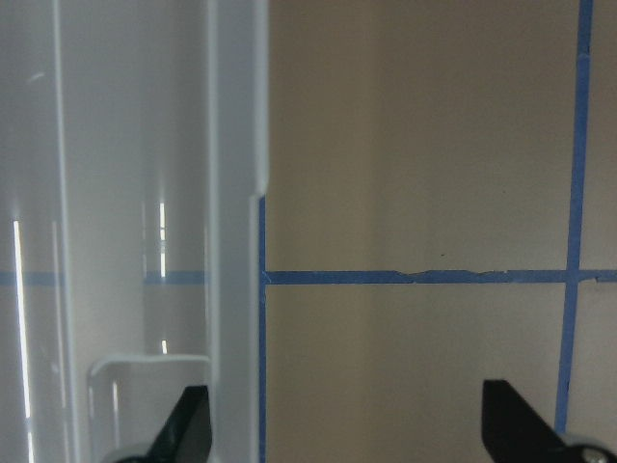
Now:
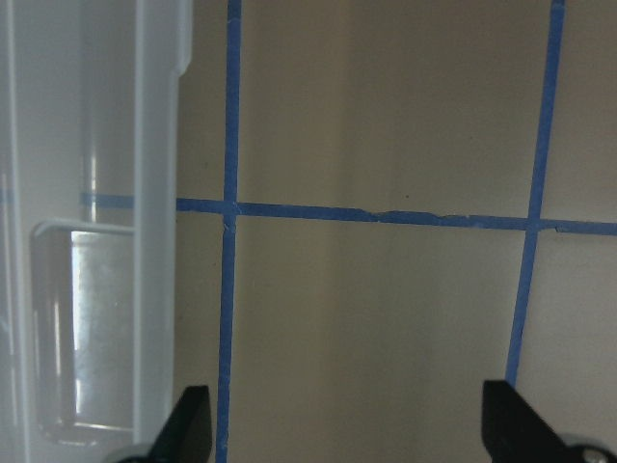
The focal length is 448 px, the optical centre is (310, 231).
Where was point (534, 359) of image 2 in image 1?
[582, 414]
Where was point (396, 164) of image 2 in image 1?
[429, 223]
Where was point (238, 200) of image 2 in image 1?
[267, 269]
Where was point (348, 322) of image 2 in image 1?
[388, 389]
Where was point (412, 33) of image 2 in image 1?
[438, 90]
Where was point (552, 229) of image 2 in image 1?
[592, 279]
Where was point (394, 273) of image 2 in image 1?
[433, 334]
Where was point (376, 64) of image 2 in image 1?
[404, 123]
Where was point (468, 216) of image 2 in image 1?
[505, 271]
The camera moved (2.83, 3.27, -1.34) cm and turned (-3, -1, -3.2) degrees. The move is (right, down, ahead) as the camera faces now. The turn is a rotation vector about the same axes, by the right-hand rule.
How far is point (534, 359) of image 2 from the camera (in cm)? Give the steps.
Match in image 1: (582, 414)
Lens distortion: small
Corrected for the turn = (582, 414) rotated by (3, 1, 3.2) degrees = (577, 404)
Parallax in y = 404 - 359 = 45 px
Pixels from centre = 404 - 231 = 173 px
Depth = (focal length × move down - pixels from centre × move ahead) / parallax = (448 × 3.27 - 173 × (-1.34)) / 45 = (1464.96 - (-231.82)) / 45 = 1696.78 / 45 = 37.7 cm
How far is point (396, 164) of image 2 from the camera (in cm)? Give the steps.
Match in image 1: (429, 223)
Lens distortion: small
Corrected for the turn = (429, 223) rotated by (3, 1, 3.2) degrees = (439, 206)
Parallax in x = 439 - 396 = 43 px
Pixels from centre = 439 - 310 = 129 px
Depth = (focal length × move right - pixels from centre × move ahead) / parallax = (448 × 2.83 - 129 × (-1.34)) / 43 = (1267.84 - (-172.86)) / 43 = 1440.7 / 43 = 33.5 cm
